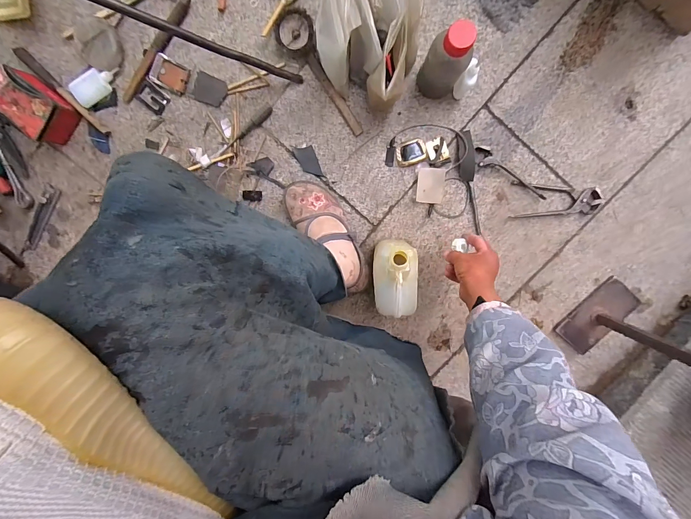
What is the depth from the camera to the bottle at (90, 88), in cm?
59.2
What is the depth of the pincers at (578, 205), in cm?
59.2
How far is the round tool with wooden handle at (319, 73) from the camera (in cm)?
57.2
